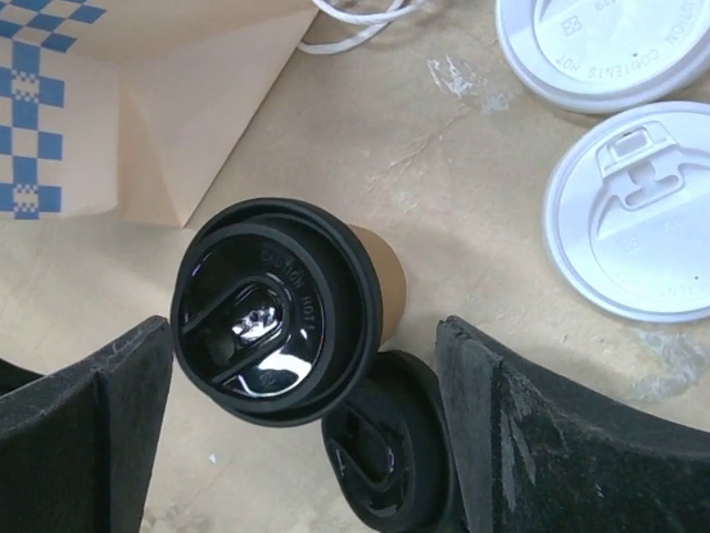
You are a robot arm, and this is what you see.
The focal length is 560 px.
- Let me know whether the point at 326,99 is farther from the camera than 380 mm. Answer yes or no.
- No.
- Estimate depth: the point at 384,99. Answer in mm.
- 286 mm.
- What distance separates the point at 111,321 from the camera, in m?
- 0.366 m.
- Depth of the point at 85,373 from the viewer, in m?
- 0.097 m.
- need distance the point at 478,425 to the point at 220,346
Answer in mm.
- 120 mm.
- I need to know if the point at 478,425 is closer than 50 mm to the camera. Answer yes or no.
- No.
